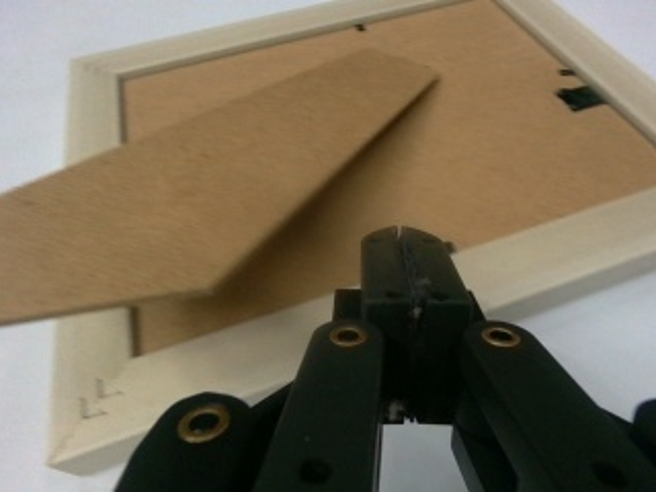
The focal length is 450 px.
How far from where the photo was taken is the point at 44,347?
0.528ft

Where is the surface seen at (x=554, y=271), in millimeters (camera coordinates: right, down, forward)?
(83, 9, 158)

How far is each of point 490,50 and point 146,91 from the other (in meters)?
0.19

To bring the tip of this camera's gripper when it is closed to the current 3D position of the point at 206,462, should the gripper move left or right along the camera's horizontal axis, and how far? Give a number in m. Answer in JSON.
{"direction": "left", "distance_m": 0.030}

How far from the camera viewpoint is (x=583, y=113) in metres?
0.21

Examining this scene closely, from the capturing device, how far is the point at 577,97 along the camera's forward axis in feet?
0.70

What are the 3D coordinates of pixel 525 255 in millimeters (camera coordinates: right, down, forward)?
(75, 3, 164)

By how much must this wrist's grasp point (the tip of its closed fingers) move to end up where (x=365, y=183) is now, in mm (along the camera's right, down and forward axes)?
(1, -34, 81)

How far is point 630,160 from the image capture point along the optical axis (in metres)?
0.19

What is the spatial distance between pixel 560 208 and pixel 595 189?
20 mm

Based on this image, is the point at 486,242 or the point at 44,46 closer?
the point at 486,242

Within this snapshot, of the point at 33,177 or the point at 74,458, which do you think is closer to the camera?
the point at 74,458

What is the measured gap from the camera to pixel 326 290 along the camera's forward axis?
16.4 centimetres

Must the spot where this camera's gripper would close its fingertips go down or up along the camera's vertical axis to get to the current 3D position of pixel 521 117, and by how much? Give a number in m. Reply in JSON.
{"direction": "up", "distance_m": 0.068}

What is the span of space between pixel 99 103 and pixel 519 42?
0.765 feet

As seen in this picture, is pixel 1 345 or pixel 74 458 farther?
pixel 1 345

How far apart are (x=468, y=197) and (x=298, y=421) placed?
0.15 m

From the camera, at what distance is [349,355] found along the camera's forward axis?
67 mm

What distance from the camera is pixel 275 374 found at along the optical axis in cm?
13.2

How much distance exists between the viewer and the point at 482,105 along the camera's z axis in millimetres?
216

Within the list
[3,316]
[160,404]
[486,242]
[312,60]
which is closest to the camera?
[3,316]

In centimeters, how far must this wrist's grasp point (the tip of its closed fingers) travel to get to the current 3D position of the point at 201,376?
6.9

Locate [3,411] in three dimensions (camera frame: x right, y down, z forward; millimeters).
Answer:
(-104, 53, 149)

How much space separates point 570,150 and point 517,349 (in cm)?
16.1

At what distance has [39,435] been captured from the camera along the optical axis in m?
0.14

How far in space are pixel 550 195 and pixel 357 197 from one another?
0.263ft

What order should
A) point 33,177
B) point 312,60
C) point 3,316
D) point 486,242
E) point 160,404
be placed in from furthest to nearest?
point 312,60 → point 33,177 → point 486,242 → point 160,404 → point 3,316
